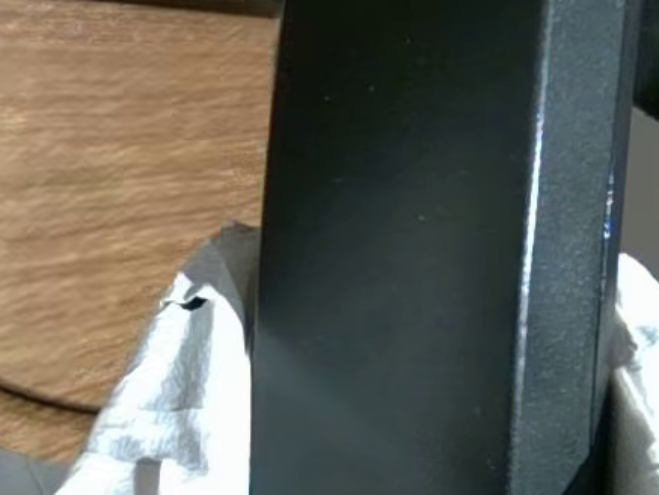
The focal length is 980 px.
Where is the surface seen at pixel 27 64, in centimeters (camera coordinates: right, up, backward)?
(-9.7, 5.9, -32.0)

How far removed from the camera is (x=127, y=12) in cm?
35.2

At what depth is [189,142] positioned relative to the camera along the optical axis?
0.375 metres

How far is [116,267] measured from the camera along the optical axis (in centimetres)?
34.9

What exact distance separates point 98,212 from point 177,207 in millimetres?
35

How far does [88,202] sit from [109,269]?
2.5 centimetres

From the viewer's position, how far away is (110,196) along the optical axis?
1.138 feet

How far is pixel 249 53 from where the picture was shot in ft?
1.314

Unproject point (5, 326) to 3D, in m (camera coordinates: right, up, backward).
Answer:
(-0.105, -0.026, -0.317)

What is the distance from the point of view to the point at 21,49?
1.043ft

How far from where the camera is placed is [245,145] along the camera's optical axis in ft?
1.311

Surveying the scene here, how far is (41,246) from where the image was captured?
12.82 inches

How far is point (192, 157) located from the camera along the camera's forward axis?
14.84 inches

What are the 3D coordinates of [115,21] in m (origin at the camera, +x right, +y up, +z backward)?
(-0.075, 0.079, -0.347)
